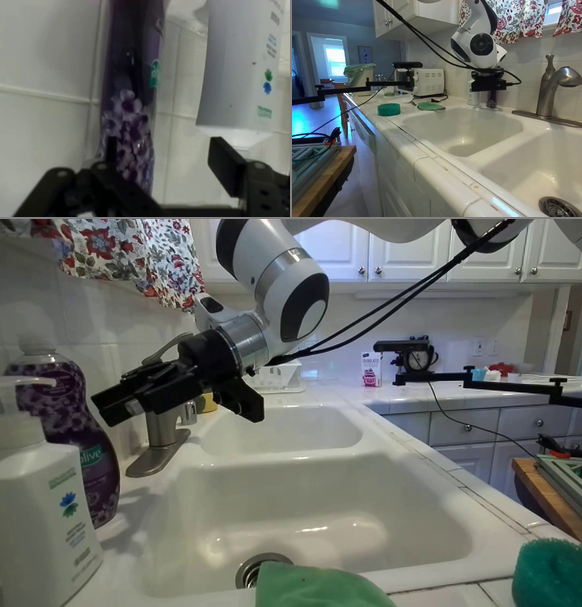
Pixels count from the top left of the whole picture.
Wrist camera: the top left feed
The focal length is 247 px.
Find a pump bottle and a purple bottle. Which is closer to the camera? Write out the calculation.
Pump bottle: at (240, 67), depth ≈ 20.1 cm
Purple bottle: at (130, 114), depth ≈ 17.5 cm
Depths: 17.5 < 20.1
Answer: purple bottle
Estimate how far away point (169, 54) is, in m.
0.293
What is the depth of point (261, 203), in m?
0.088
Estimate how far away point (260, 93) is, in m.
0.201
